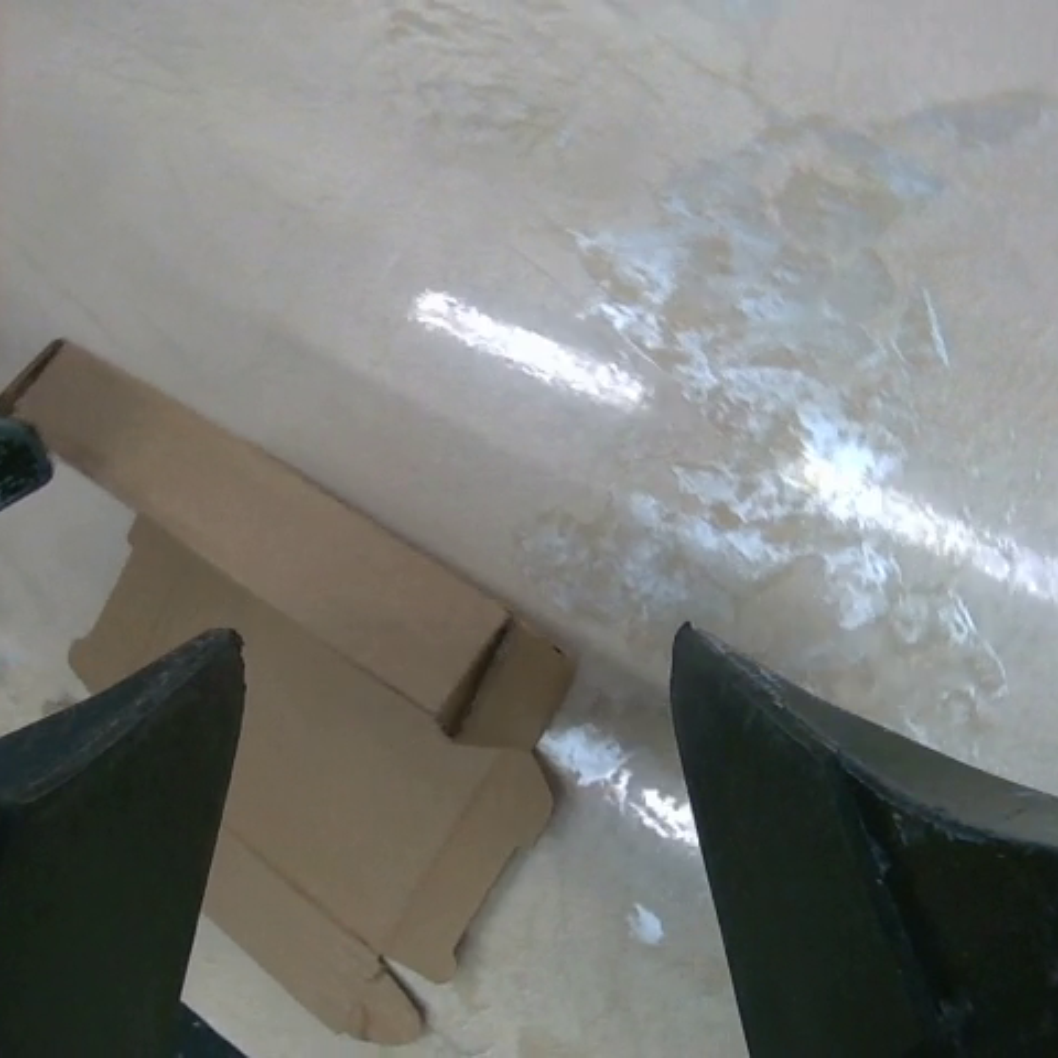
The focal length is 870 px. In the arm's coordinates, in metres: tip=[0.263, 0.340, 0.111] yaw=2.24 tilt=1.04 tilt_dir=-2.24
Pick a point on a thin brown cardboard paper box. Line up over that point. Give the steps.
Thin brown cardboard paper box: pixel (386, 794)
Going straight down, the gripper lands at: (464, 646)
Error right in the image: about -0.060 m
Error up in the image: about -0.044 m
Image right, in the arm's axes = (cos(yaw), sin(yaw)) = (cos(2.24), sin(2.24)) = (-0.620, 0.784)
Image up, in the arm's axes = (-sin(yaw), cos(yaw)) = (-0.784, -0.620)
Move = error right * image right + error up * image up = -0.060 * (-0.620, 0.784) + (-0.044) * (-0.784, -0.620) = (0.072, -0.020) m
New position = tip + move = (0.263, 0.340) + (0.072, -0.020) = (0.335, 0.320) m
Distance to move = sqrt(0.072^2 + (-0.020)^2) = 0.075 m
Lined up to begin with (within 0.02 m)? 0.075 >= 0.02, so no
